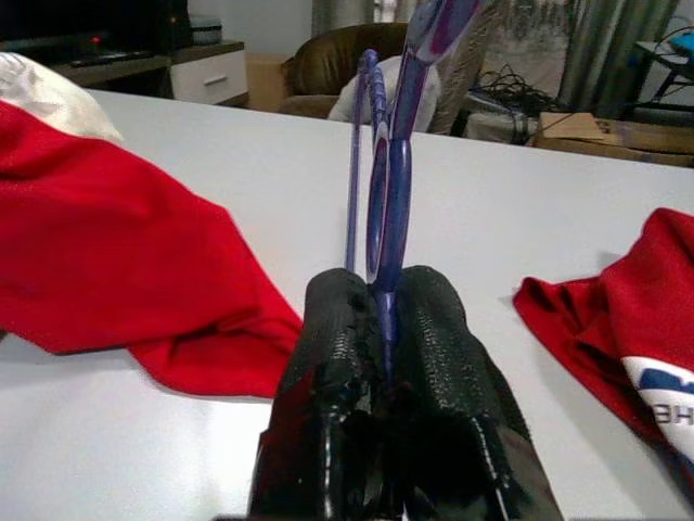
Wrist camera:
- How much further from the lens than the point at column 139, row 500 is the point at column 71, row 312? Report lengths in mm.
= 64
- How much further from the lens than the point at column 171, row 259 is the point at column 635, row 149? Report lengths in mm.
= 933
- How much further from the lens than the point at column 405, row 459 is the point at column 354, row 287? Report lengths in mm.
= 24
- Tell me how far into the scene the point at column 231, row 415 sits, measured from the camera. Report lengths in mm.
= 221
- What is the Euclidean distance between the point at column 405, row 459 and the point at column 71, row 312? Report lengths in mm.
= 244
